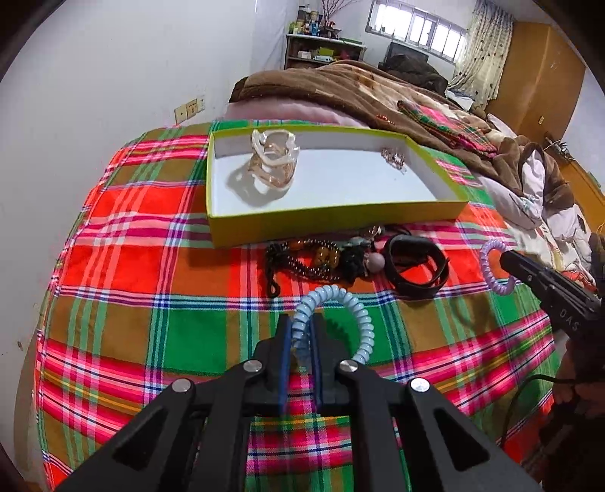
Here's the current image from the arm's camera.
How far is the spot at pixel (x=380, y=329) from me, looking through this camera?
Approximately 6.0in.

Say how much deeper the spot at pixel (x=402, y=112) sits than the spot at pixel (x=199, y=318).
That's about 19.0in.

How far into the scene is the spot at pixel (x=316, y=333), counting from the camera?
Depth: 4.0in.

